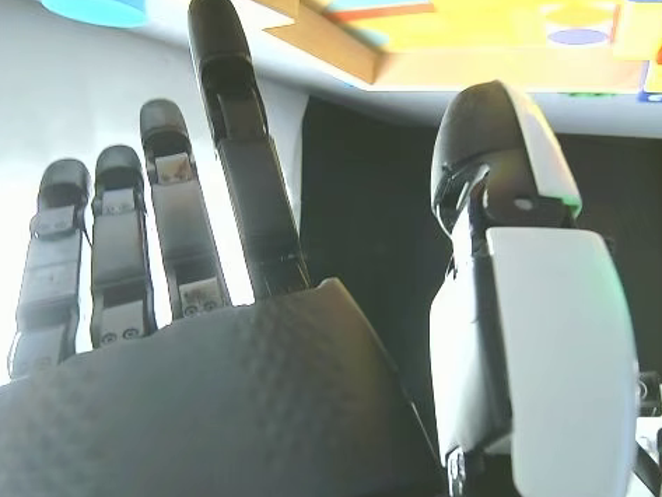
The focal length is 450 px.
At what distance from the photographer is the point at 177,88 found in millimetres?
430

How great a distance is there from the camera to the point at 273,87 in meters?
0.587

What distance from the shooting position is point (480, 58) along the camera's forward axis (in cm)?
30.5

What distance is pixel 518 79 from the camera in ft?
0.976

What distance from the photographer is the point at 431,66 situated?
1.051 ft
